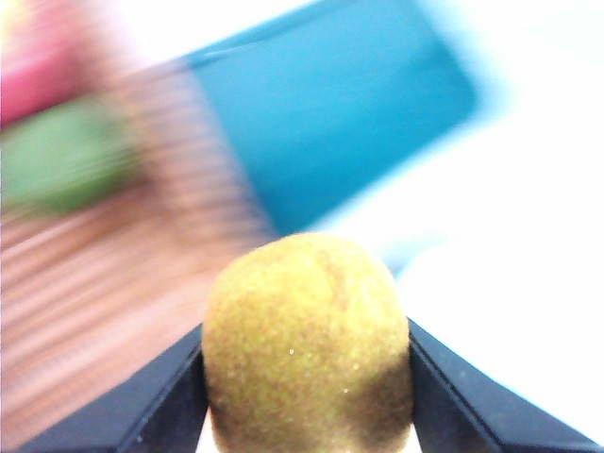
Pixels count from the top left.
Query: Would you say the point at (50, 388) sits under 49cm away from the camera?
[A] Yes
[B] No
Result: A
Query: Would you say the yellow-brown fruit located at (308, 340) sits under 20cm away from the camera?
[A] No
[B] Yes
Result: B
Query: Would you say the point at (92, 330) sits under 10cm away from the camera?
[A] Yes
[B] No
Result: B
Query: Would you say the point at (84, 74) sits under 50cm away from the camera?
[A] Yes
[B] No
Result: A
Query: Would you say the point at (12, 173) sits under 40cm away from the camera?
[A] No
[B] Yes
Result: B
Query: Would you say the point at (313, 346) sits under 4cm away from the camera?
[A] Yes
[B] No
Result: B
Query: Estimate the extra distance from the camera to the point at (345, 86) compared with the point at (19, 200).
[A] 11.9cm
[B] 5.3cm
[C] 3.6cm
[D] 8.0cm
Result: A
Query: What is the distance between the point at (345, 86) and the point at (12, 173), measured point to point?
[A] 12.8cm
[B] 44.5cm
[C] 23.9cm
[D] 6.9cm
Result: C
